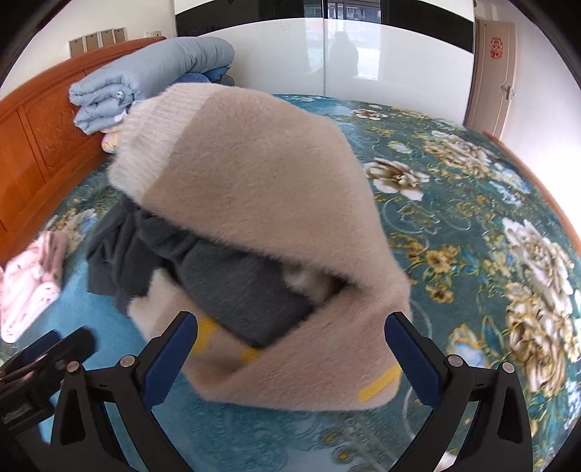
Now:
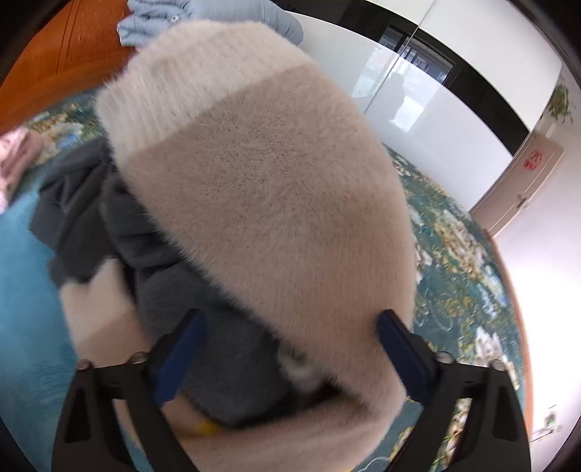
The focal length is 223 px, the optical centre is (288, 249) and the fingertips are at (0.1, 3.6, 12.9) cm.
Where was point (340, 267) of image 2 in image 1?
[287, 193]
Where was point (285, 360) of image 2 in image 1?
[288, 277]
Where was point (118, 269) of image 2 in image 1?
[164, 272]
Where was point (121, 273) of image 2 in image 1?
[167, 273]
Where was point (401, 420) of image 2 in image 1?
[441, 322]
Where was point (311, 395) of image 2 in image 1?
[323, 301]
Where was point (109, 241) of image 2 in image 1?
[152, 252]
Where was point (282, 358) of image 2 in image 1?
[287, 278]
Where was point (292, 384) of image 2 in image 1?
[302, 295]
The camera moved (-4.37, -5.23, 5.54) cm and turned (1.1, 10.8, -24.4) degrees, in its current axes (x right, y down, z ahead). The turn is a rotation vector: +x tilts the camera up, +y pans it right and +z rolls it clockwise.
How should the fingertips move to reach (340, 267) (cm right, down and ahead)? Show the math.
Same point in image 1: (287, 193)
Lens distortion: small
With the camera's turn undone = (287, 193) rotated by (-1.1, -10.8, 24.4) degrees = (269, 193)
Shift in y = 193 − 267 = -74 px
Pixels from centre = 193 − 249 = -56 px
Depth = (focal length × move down − pixels from centre × move ahead) / shift = (223 × (-5.23) − (-56) × 5.54) / (-74) = (-1166.29 − (-310.24)) / (-74) = -856.05 / (-74) = 11.6 cm
Right of the camera = (x − centre x) × depth / focal length = (340 − 288) × 11.6 / 223 = 2.7 cm
Down from the camera = (y − centre y) × depth / focal length = (267 − 249) × 11.6 / 223 = 0.9 cm
Offset = (right, down, depth) − fingertips = (2.7, 0.9, 11.6) − (0.1, 3.6, 12.9) = (2.6, -2.7, -1.3) cm
Between the fingers? no
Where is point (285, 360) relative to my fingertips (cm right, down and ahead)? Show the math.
Same point in image 1: (288, 277)
Lens distortion: too large to triangulate
Depth by eye ≈ 13.4 cm
Right of the camera ≈ -0.2 cm
Down from the camera ≈ 7.3 cm
Offset = (right, down, depth) − fingertips = (-0.2, 7.3, 13.4) − (0.1, 3.6, 12.9) = (-0.3, 3.7, 0.5) cm
Between the fingers? no
